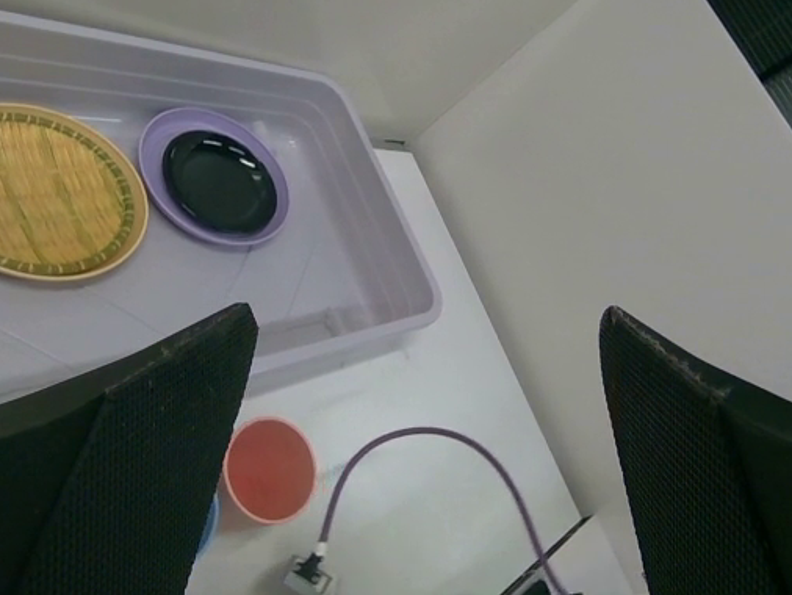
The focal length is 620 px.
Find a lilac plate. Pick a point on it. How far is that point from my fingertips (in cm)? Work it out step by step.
Where the fingertips would meet: pixel (422, 312), depth ≈ 14.9 cm
Lilac plate: pixel (174, 121), depth ≈ 75.5 cm
Ahead = object depth - fingertip depth = 75.5 - 14.9 = 60.6 cm
Right of the fingertips ≈ -33.1 cm
Down from the fingertips ≈ -16.8 cm
Straight-line distance = √(ahead² + right² + down²) = √(60.6² + (-33.1)² + (-16.8)²) = 71.1 cm
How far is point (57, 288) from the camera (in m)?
0.579
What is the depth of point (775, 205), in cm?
81.6
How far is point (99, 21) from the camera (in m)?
0.643
